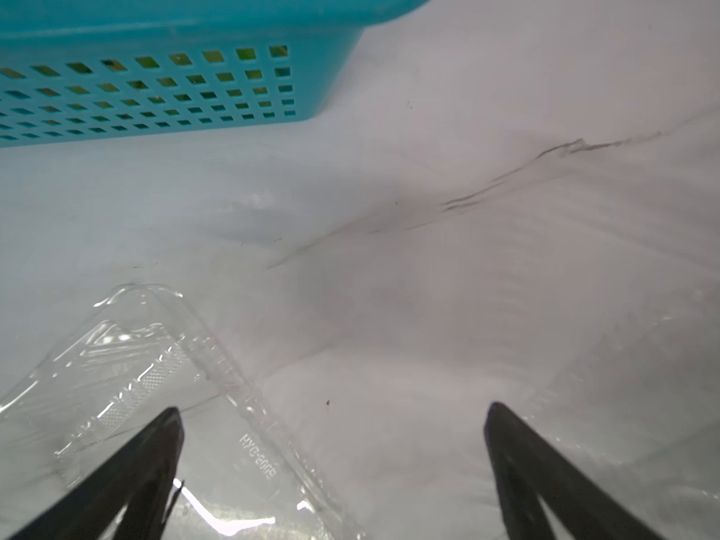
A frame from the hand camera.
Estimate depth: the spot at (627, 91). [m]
Its depth is about 0.206 metres.
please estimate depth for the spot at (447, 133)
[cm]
Maybe 18.4 centimetres.
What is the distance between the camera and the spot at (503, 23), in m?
Roughly 0.198 metres.
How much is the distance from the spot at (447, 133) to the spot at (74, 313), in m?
~0.226 metres
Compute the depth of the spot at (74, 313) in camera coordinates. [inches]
Depth: 5.7 inches.
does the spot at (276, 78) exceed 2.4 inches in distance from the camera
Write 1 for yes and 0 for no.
1
